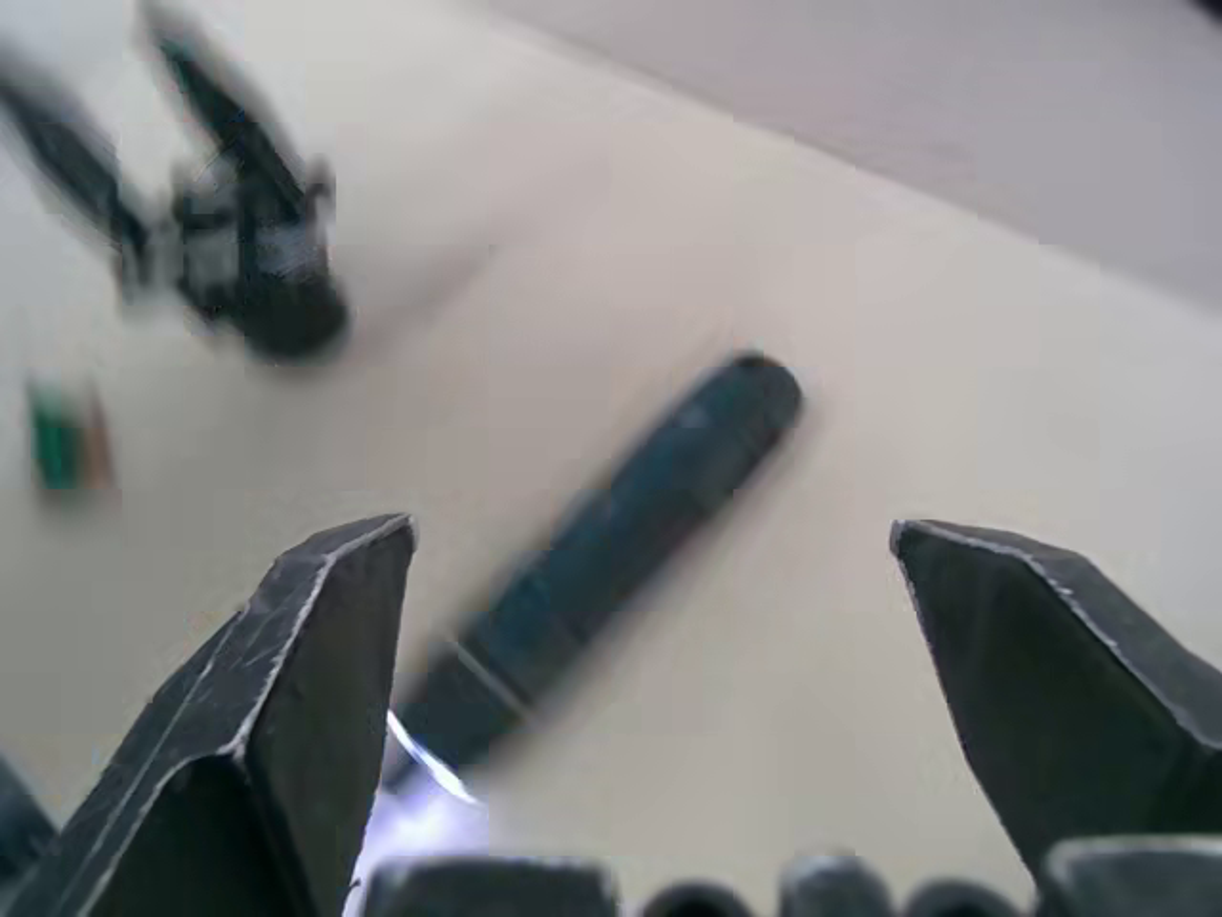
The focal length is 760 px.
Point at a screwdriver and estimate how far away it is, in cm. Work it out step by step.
Position in the image: (611, 526)
Endpoints: (425, 747), (781, 367)
Apparent size = √((781 - 425)² + (747 - 367)²) = 521 px
True size ≈ 16.3 cm
Depth = focal length · true size / apparent size = 760 · 16.3 / 521 = 23.8 cm
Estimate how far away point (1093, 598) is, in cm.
7.1
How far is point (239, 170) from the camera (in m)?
0.239
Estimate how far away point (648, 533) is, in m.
0.233
